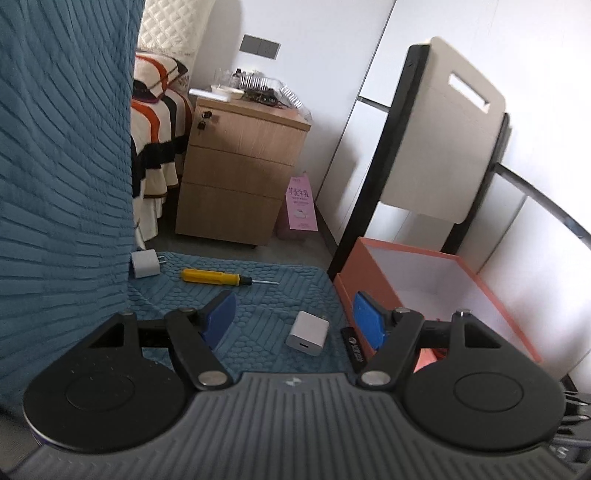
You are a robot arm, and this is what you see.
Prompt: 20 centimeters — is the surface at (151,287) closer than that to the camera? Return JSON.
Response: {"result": false}

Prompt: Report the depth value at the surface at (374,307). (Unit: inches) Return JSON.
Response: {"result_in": 4.5}

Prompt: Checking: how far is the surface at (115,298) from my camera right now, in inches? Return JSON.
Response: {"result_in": 11.9}

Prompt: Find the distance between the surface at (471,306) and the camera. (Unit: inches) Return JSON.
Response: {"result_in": 19.9}

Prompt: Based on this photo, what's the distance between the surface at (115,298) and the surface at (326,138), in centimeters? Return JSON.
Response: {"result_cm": 134.5}

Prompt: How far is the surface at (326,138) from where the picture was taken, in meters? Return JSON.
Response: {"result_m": 1.443}

